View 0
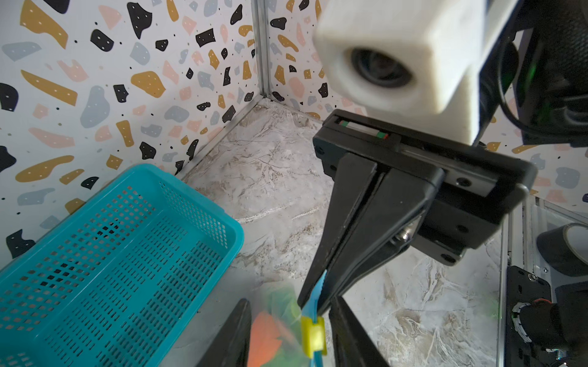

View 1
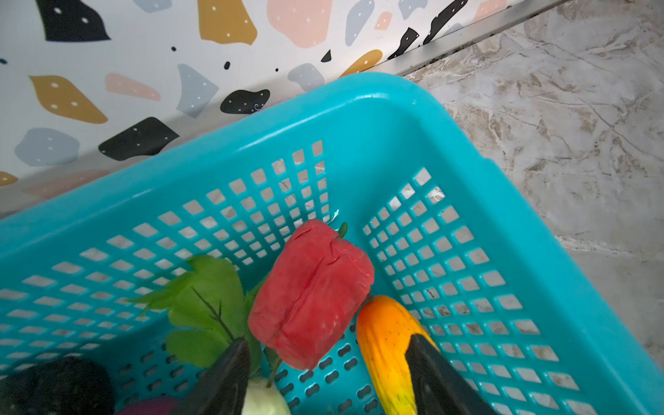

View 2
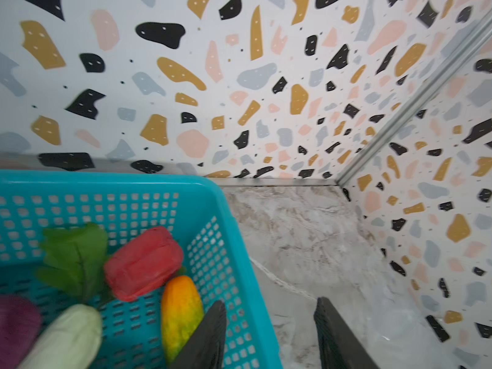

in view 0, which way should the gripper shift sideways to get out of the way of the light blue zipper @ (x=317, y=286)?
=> left
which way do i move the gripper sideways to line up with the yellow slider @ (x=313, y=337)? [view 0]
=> right
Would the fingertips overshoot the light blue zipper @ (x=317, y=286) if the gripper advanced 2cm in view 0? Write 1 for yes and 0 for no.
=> 1
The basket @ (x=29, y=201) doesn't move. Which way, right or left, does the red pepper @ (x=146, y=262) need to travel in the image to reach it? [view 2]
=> left
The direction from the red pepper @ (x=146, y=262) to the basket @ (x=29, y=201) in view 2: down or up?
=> up
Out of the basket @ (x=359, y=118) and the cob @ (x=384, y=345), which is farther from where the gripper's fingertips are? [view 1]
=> the basket
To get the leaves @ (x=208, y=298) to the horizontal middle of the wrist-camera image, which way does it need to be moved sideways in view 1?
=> right
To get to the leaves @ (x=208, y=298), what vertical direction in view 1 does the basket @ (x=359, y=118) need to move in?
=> down
